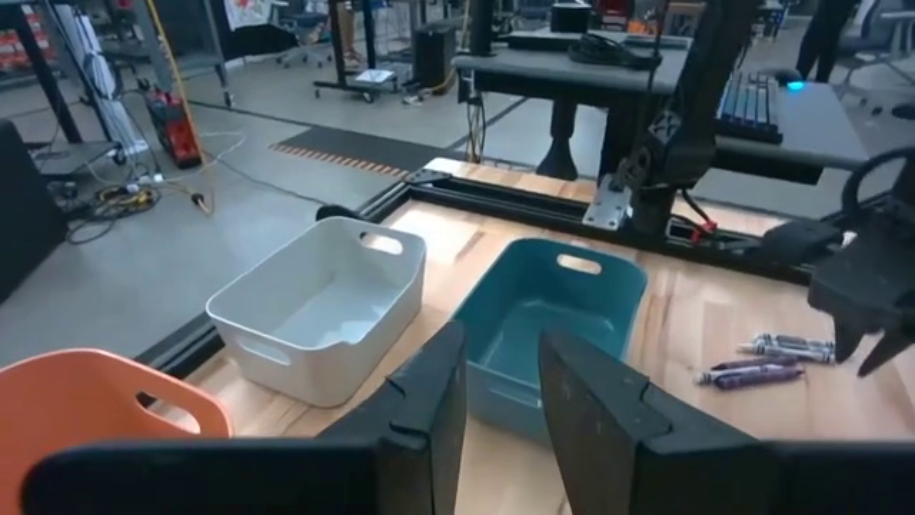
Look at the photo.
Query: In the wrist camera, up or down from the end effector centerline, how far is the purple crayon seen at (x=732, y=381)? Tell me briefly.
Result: A correction of 0.200m down.
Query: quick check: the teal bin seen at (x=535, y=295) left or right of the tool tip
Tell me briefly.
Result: Going by the photo, right.
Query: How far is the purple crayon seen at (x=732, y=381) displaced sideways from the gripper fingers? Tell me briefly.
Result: 0.246m right, approximately.
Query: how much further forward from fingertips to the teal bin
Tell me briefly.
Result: Around 0.385m to go.
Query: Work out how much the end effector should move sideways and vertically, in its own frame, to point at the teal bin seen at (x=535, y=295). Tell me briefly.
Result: It's 0.072m right and 0.160m down in the gripper's frame.
